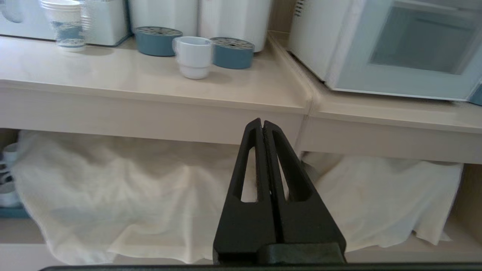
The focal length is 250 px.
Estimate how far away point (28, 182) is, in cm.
68.3
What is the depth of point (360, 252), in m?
0.82
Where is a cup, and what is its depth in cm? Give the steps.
Location: (193, 47)
Edge pixels: (176, 57), (212, 57)
Size in the image = 212 − 176 = 36 px
Actual size ≈ 7.3 cm
Depth = focal length × actual size ÷ size in the image = 250 × 7.3 ÷ 36 = 50.7 cm
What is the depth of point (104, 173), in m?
0.70
